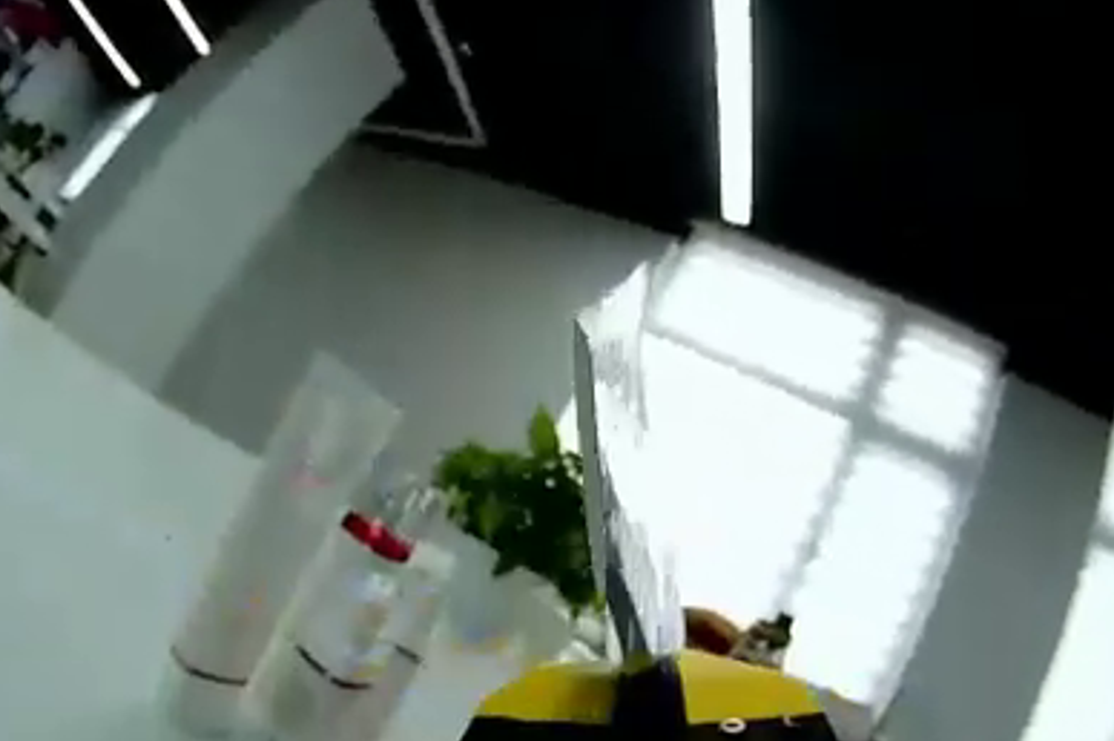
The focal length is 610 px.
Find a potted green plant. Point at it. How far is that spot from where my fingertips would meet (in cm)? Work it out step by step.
Where the fingertips would meet: pixel (624, 609), depth ≈ 12.4 cm
Potted green plant: pixel (512, 498), depth ≈ 93.4 cm
Ahead = object depth − fingertip depth = 93.4 − 12.4 = 81.0 cm
Right of the fingertips ≈ -19.3 cm
Down from the fingertips ≈ 14.4 cm
Straight-line distance = √(ahead² + right² + down²) = √(81.0² + (-19.3)² + 14.4²) = 84.5 cm
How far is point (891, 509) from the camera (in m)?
2.310
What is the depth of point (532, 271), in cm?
289.8
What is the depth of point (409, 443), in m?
2.555
